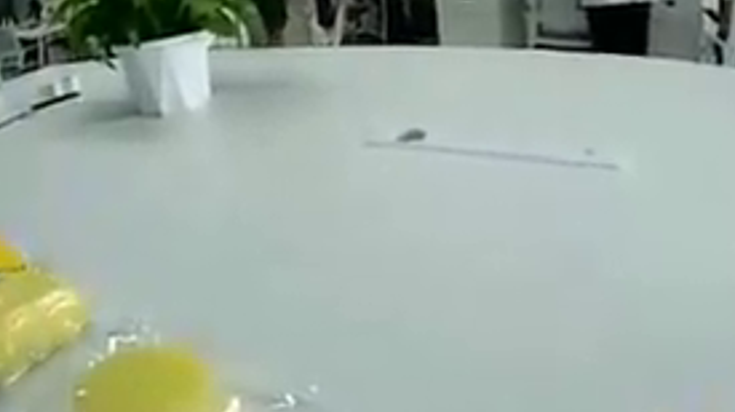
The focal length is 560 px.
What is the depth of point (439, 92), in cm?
82.8
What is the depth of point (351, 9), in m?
3.89
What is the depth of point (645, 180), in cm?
47.2
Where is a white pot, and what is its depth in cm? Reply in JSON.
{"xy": [167, 70], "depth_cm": 87.3}
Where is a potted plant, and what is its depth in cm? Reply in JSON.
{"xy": [142, 4], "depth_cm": 78.2}
